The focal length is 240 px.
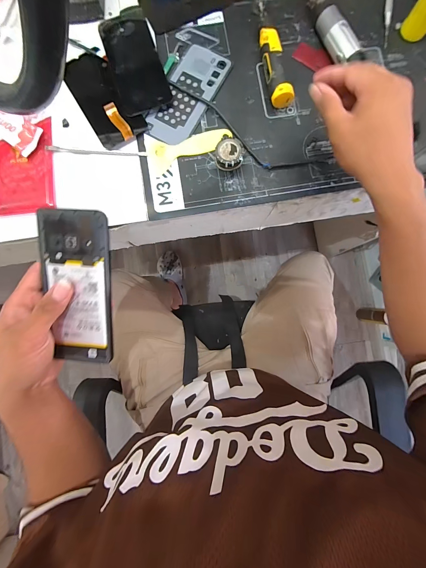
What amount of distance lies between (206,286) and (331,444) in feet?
3.072

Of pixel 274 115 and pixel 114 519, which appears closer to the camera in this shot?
pixel 114 519

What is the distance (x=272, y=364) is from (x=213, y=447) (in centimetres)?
28.5

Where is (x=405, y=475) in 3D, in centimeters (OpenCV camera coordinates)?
(15.3, 15.3, 19.4)

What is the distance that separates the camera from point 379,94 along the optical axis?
23.2cm

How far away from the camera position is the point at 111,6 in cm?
37.8

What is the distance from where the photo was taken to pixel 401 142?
23.2cm

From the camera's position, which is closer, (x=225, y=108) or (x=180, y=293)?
(x=225, y=108)

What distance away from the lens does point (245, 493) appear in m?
0.194

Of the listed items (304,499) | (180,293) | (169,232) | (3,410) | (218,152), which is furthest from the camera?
(180,293)

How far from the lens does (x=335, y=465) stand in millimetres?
203

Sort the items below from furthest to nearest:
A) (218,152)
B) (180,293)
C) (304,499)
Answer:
1. (180,293)
2. (218,152)
3. (304,499)

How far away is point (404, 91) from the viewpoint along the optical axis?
0.228m

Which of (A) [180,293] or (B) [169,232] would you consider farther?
(A) [180,293]

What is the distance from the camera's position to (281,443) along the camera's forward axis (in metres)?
0.239

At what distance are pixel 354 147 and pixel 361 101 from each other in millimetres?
43

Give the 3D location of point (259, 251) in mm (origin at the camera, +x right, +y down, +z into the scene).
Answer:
(218, -151, 1140)

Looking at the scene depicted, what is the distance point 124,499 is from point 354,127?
1.350 ft

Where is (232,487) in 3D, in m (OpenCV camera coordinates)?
(0.016, 0.167, 0.201)

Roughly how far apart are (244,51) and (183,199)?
0.808ft

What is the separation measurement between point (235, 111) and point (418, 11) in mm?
281

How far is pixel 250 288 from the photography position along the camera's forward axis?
112.7cm

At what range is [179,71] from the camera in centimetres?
36.2
